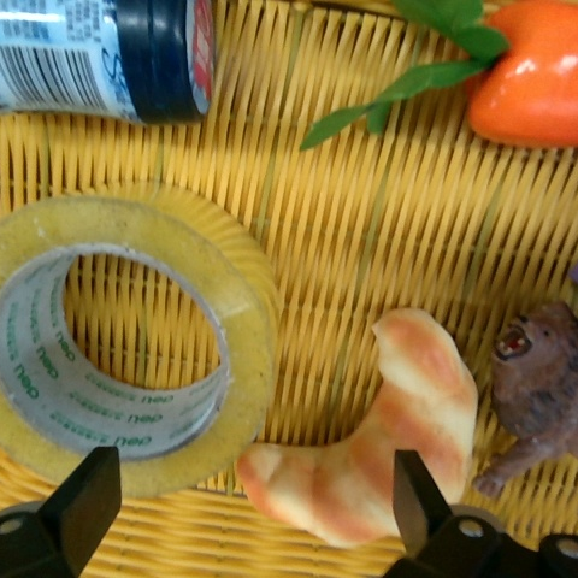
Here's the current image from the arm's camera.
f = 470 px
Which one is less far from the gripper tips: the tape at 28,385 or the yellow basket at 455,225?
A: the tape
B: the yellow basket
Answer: A
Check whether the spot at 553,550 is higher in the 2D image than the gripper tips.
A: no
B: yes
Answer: A
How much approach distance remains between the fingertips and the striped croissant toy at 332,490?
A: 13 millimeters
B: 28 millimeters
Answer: B
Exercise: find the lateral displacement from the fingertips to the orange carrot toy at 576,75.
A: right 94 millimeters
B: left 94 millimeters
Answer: A
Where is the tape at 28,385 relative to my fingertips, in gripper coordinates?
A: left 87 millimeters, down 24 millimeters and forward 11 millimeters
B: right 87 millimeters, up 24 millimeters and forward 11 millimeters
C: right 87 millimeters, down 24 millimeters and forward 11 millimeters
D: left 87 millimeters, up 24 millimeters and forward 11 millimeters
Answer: D
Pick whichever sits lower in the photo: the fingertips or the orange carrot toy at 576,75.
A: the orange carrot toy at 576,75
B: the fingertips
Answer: B
